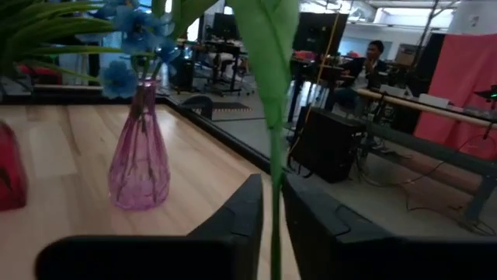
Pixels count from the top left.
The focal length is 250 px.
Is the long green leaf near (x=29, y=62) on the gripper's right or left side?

Left

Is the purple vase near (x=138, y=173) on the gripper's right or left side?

Left

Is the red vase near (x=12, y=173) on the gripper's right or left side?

Left

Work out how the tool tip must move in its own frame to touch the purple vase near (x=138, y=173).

Left 5.3in, down 3.0in, forward 6.0in

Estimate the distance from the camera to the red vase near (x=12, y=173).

Around 9.6in

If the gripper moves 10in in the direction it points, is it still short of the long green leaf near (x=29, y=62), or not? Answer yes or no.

No

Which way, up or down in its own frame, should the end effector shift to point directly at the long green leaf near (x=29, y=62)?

Up

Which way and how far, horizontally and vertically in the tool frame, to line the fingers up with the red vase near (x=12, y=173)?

Left 9.6in, down 2.4in

